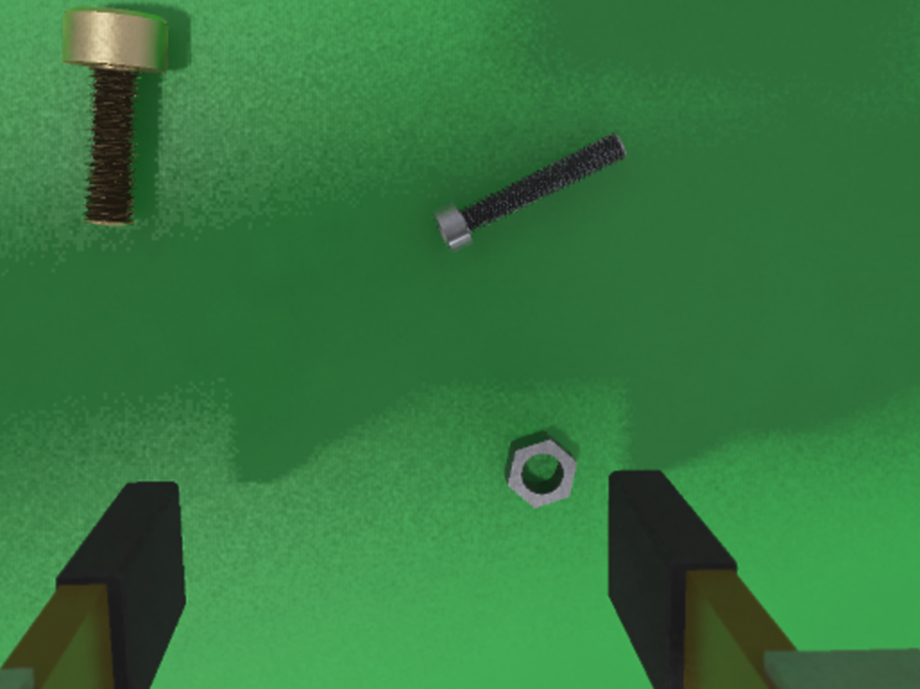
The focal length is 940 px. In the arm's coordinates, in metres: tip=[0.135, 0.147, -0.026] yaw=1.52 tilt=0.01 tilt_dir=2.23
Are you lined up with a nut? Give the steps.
Nut: pixel (546, 487)
Spot straight below the gripper: (390, 454)
Gap right in the picture ~ 0.032 m
Gap up in the picture ~ -0.007 m
Picture right, in the arm's axes = (cos(yaw), sin(yaw)) = (cos(1.52), sin(1.52)) = (0.051, 0.999)
Picture up, in the arm's axes = (-sin(yaw), cos(yaw)) = (-0.999, 0.051)
Move = gap right * picture right + gap up * picture up = 0.032 * (0.051, 0.999) + (-0.007) * (-0.999, 0.051) = (0.009, 0.032) m
Target = tip + move = (0.135, 0.147) + (0.009, 0.032) = (0.144, 0.179) m
Distance to move = sqrt(0.009**2 + 0.032**2) = 0.033 m
Lined up (within 0.02 m)? 0.033 >= 0.02, so no
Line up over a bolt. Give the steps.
Bolt: pixel (525, 190)
Spot straight below the gripper: (390, 454)
Gap right in the picture ~ 0.027 m
Gap up in the picture ~ 0.054 m
Picture right, in the arm's axes = (cos(yaw), sin(yaw)) = (cos(1.52), sin(1.52)) = (0.051, 0.999)
Picture up, in the arm's axes = (-sin(yaw), cos(yaw)) = (-0.999, 0.051)
Move = gap right * picture right + gap up * picture up = 0.027 * (0.051, 0.999) + 0.054 * (-0.999, 0.051) = (-0.053, 0.030) m
Target = tip + move = (0.135, 0.147) + (-0.053, 0.030) = (0.082, 0.177) m
Distance to move = sqrt((-0.053)**2 + 0.030**2) = 0.061 m
Lined up before moving (within 0.02 m)? 0.061 >= 0.02, so no
